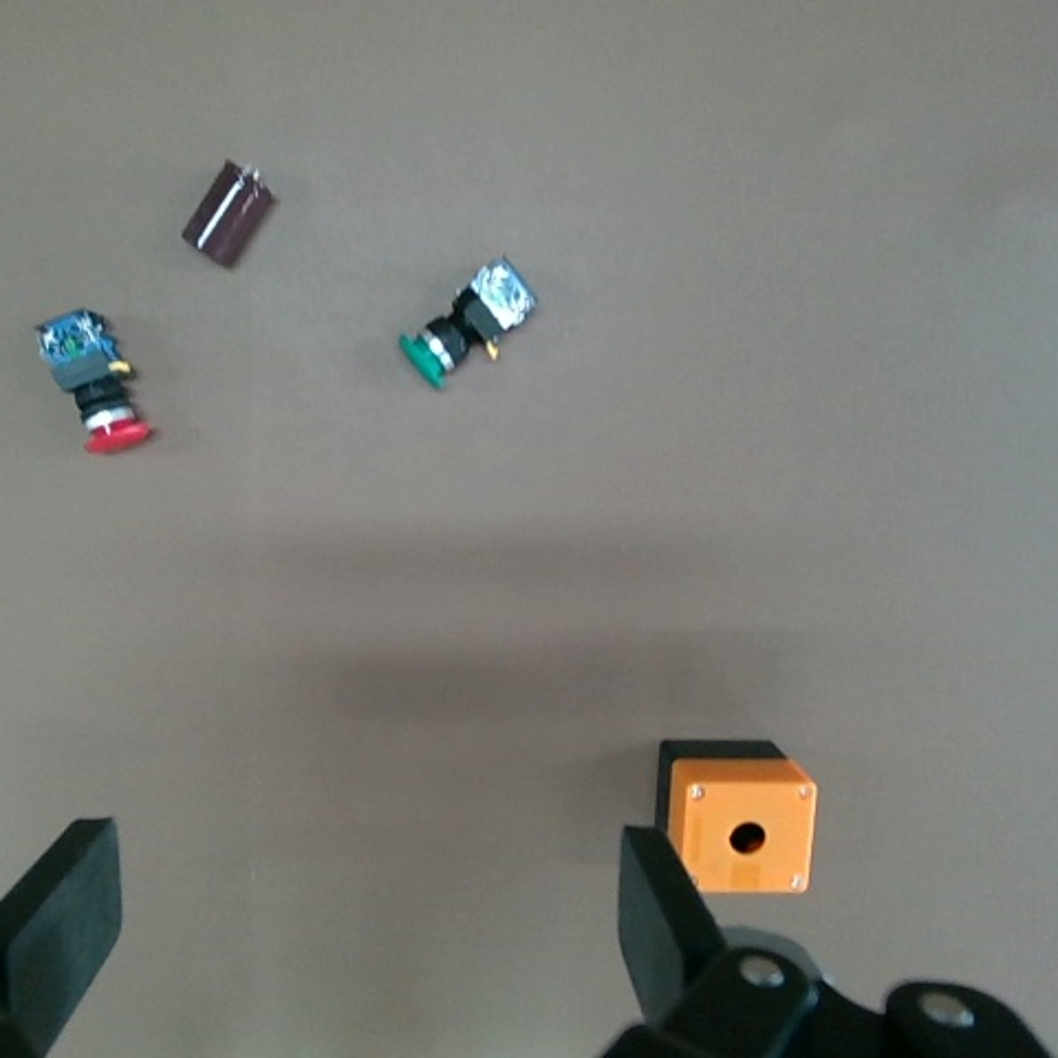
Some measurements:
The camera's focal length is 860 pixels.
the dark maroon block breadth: 0.031 m
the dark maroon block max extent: 0.055 m
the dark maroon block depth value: 0.482 m
